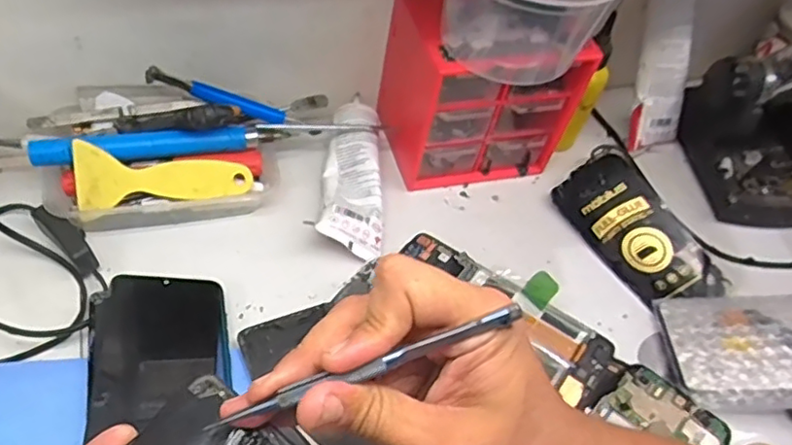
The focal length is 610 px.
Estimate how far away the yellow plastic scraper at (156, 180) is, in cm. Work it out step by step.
Opposite edges: (74, 184), (250, 171)
True size across the line of sight ≈ 13.0 cm
Size in pixels = √((250 − 74)² + (184 − 171)²) = 176 px
Distance from the camera = focal length × true size / size in pixels = 610 × 13.0 / 176 = 45.1 cm
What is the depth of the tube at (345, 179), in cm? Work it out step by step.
Opposite edges: (359, 97), (345, 248)
True size across the line of sight ≈ 12.0 cm
Size in pixels = √((359 − 345)² + (248 − 97)²) = 152 px
Distance from the camera = focal length × true size / size in pixels = 610 × 12.0 / 152 = 48.2 cm
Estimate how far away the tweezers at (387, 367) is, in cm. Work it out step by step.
Opposite edges: (218, 423), (521, 310)
True size across the line of sight ≈ 12.7 cm
Size in pixels = √((521 − 218)² + (423 − 310)²) = 323 px
Distance from the camera = focal length × true size / size in pixels = 610 × 12.7 / 323 = 24.0 cm
